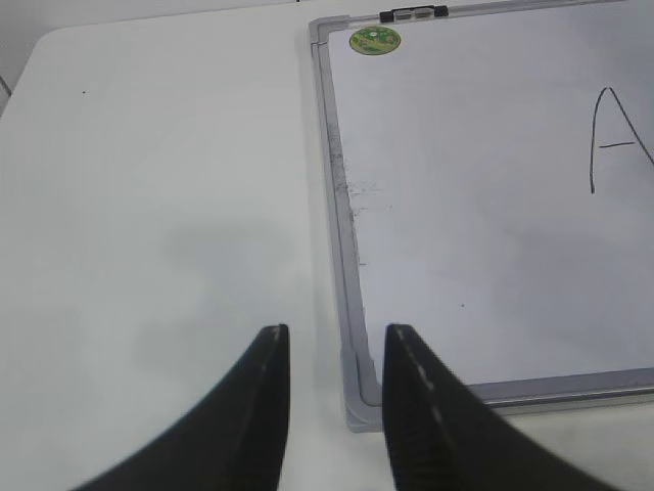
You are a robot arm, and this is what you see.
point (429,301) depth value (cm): 34.2
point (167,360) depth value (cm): 33.6
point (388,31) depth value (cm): 54.3
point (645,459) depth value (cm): 27.9
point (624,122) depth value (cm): 43.2
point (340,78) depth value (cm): 50.1
